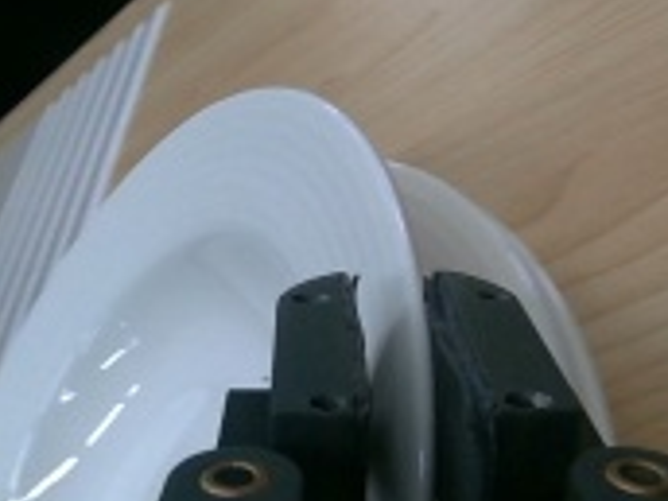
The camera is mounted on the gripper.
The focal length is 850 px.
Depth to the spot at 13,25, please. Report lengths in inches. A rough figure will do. Estimated at 60 inches.
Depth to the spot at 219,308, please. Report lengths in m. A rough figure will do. 0.21 meters or so.
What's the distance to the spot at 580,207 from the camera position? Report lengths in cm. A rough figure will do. 20 centimeters or so.
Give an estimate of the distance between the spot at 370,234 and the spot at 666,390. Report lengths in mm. Looks like 75 millimeters.
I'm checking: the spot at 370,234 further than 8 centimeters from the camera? yes
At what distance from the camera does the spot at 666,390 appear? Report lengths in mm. Maybe 162 millimeters.
